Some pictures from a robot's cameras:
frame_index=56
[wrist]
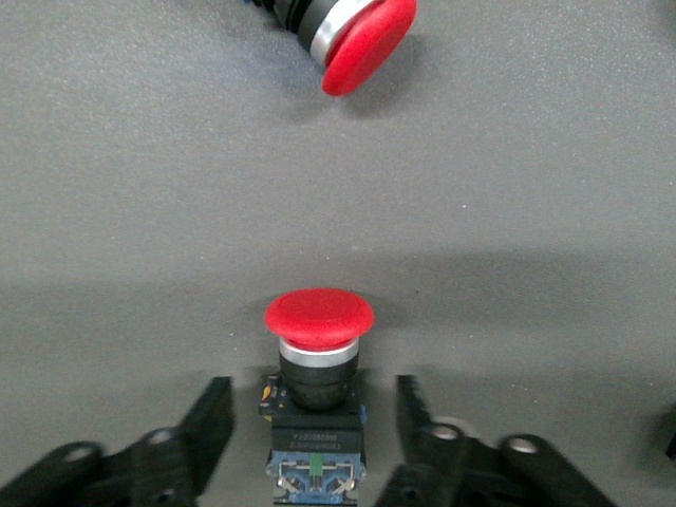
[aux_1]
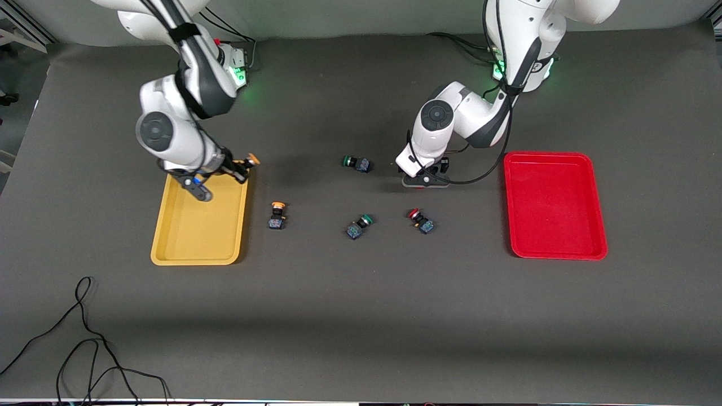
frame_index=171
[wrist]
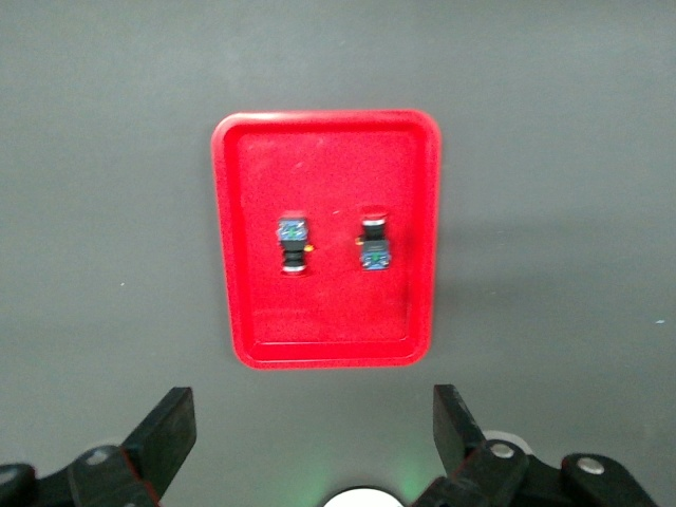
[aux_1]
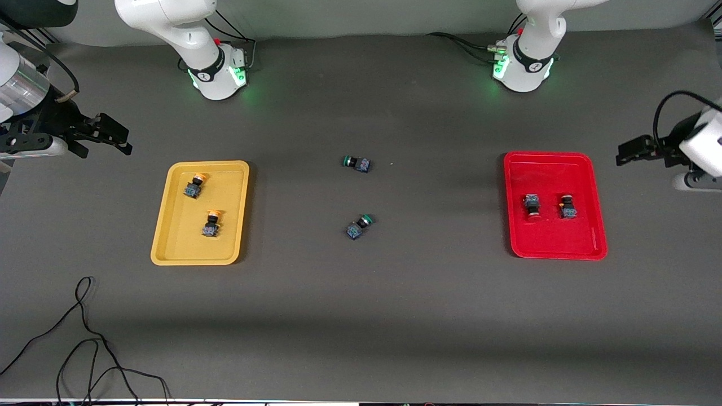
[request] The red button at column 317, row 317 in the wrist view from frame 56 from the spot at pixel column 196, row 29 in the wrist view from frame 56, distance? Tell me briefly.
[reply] Looks like 11.3 centimetres.
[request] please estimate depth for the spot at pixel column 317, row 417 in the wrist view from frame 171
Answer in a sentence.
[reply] The spot at pixel column 317, row 417 in the wrist view from frame 171 sits about 62.3 centimetres away.
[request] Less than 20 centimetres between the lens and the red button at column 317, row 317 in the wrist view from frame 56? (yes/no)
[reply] Yes
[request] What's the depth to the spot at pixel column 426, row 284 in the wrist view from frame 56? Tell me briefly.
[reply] About 16.9 centimetres from the camera.
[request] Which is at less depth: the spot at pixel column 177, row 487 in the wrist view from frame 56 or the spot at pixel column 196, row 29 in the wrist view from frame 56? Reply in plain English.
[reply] Going with the spot at pixel column 177, row 487 in the wrist view from frame 56.
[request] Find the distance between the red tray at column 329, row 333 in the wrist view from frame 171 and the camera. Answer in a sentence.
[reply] Its depth is about 58.0 centimetres.
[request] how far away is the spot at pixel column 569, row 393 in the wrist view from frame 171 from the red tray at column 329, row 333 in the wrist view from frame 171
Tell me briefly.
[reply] 38.2 centimetres
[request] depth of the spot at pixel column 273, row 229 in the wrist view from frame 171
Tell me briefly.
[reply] Depth: 53.3 centimetres.
